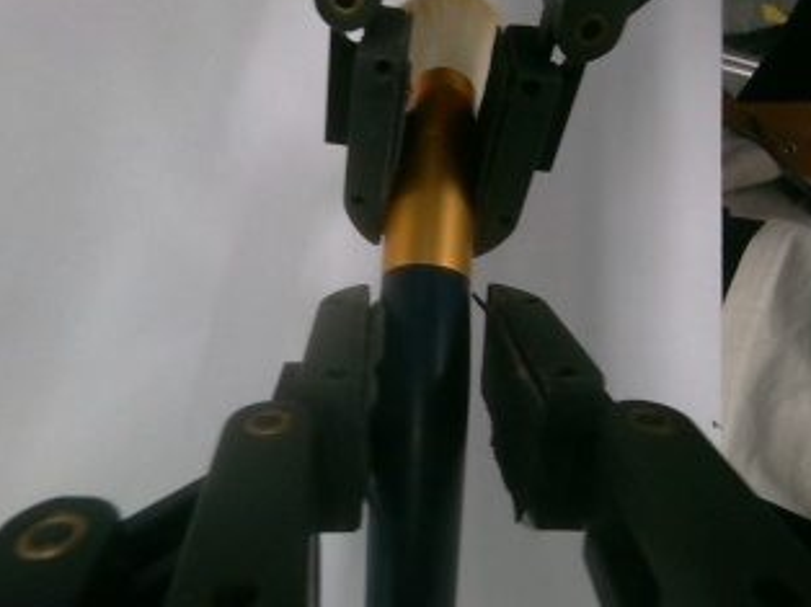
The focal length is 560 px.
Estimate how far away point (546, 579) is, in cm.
14.9
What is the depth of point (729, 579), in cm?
4.6
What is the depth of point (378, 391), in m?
0.084
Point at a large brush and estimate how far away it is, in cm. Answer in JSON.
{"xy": [417, 417], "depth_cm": 8.3}
